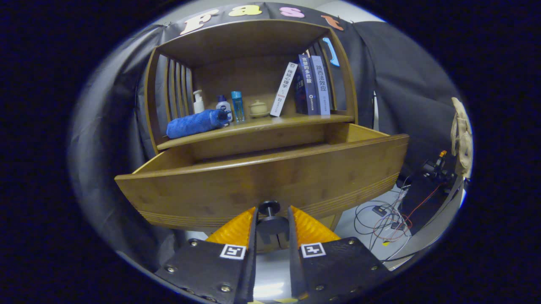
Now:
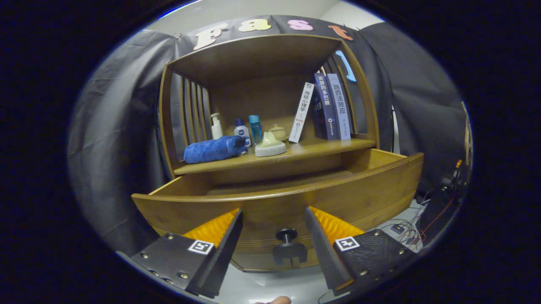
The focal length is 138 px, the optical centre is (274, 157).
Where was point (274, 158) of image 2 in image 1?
[256, 127]
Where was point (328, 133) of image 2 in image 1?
[309, 108]
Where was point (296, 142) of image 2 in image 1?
[277, 115]
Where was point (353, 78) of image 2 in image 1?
[337, 63]
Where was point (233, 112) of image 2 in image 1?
[215, 90]
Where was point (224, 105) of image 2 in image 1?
[207, 84]
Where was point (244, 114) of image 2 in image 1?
[227, 91]
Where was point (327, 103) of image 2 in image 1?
[309, 81]
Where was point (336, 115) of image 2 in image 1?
[317, 92]
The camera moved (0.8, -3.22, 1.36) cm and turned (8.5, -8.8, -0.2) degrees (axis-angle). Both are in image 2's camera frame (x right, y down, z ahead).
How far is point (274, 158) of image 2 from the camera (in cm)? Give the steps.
In image 1: (256, 127)
Lens distortion: too large to triangulate
Estimated depth ≈ 28.7 cm
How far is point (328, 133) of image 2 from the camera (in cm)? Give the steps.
In image 1: (309, 108)
Lens distortion: too large to triangulate
Estimated depth ≈ 41.3 cm
